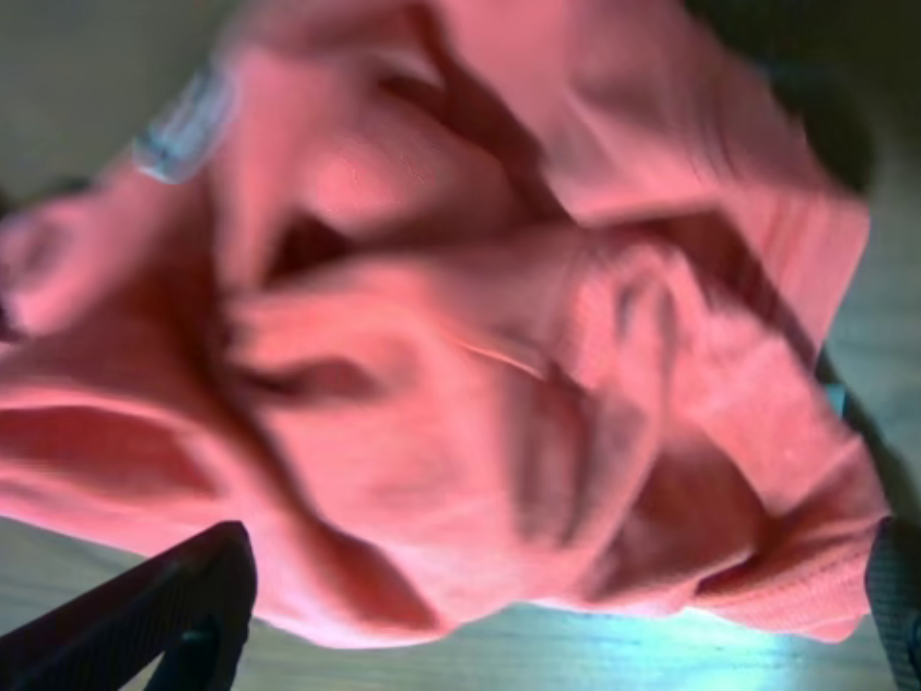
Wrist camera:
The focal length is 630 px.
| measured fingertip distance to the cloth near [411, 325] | 6 cm |
